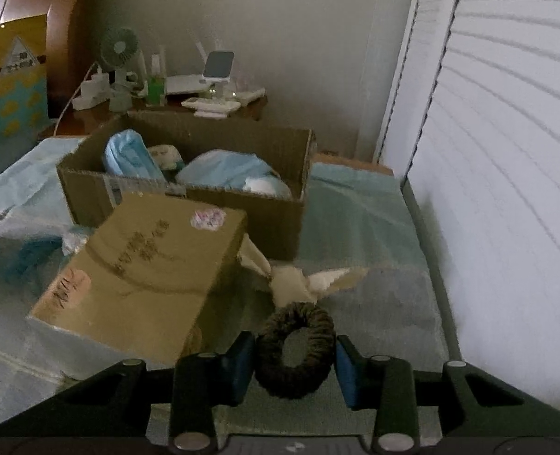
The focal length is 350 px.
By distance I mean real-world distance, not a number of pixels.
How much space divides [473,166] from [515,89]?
8.7 centimetres

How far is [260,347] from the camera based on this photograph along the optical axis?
5.05 inches

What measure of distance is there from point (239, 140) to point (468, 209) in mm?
240

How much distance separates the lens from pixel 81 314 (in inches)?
5.97

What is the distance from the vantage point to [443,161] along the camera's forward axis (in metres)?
0.35

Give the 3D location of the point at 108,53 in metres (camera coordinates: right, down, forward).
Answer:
(-0.413, -0.425, 0.680)

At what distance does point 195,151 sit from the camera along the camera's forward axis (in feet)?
1.23

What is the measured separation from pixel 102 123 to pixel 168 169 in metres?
0.50

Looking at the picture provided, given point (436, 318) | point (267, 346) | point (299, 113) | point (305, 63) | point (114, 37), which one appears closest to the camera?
point (267, 346)

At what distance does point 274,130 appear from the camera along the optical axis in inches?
13.92

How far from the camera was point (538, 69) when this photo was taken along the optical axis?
0.569 feet

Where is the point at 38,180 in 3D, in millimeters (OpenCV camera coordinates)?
(-315, -69, 369)

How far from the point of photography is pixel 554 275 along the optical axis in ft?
0.48

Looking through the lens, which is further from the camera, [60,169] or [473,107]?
[473,107]

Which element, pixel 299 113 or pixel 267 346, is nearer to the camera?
pixel 267 346

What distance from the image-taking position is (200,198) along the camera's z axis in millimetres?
253

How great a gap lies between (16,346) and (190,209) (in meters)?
0.17
